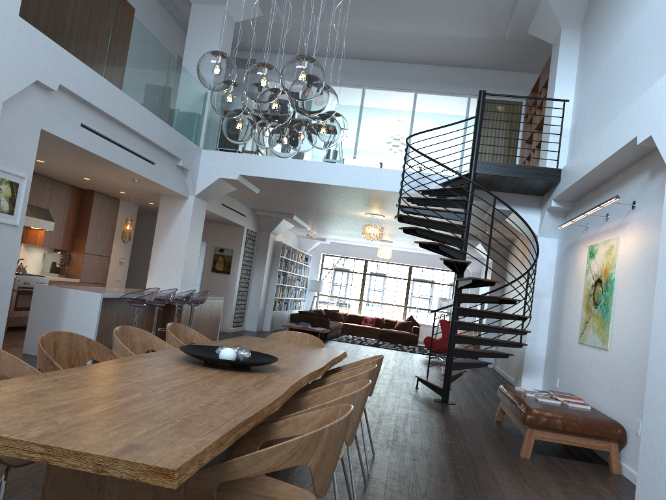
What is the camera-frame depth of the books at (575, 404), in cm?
591.9
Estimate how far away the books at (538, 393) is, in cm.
625.6
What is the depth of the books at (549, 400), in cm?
598.6
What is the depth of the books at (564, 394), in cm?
655.8
